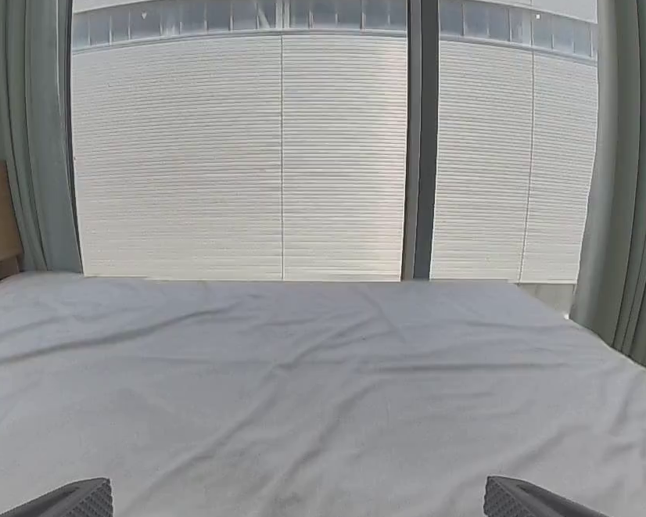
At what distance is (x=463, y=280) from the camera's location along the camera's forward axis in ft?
4.95

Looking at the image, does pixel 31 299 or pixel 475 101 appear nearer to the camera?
pixel 31 299

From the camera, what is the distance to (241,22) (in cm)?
140.9

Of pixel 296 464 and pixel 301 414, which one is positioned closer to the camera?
pixel 296 464

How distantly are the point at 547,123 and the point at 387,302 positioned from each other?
984 millimetres

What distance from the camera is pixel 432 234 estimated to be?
1.52m

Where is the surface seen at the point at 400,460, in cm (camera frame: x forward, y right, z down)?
(52.3, 11.1, 27.9)

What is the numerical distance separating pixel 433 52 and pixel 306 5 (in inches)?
20.08

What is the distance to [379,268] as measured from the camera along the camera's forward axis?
5.371ft

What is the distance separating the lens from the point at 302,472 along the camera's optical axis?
0.49m

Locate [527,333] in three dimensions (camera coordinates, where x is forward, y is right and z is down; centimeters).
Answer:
(99.2, 53.6, 19.1)

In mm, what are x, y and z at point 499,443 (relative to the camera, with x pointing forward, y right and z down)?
(555, 271, 277)

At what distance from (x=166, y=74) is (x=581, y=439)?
65.46 inches

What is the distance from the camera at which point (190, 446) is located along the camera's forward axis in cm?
53.7

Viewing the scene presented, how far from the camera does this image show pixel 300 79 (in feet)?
4.83

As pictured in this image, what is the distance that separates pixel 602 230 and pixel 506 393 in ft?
3.52

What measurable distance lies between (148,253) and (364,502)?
1358mm

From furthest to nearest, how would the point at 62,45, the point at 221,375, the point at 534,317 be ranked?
the point at 62,45 → the point at 534,317 → the point at 221,375

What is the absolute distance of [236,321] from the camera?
1.04 metres

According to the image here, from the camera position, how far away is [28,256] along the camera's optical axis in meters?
1.41

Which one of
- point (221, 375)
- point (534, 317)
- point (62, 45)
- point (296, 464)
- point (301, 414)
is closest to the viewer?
point (296, 464)

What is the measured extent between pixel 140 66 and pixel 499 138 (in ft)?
4.62

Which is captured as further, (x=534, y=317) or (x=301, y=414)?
(x=534, y=317)
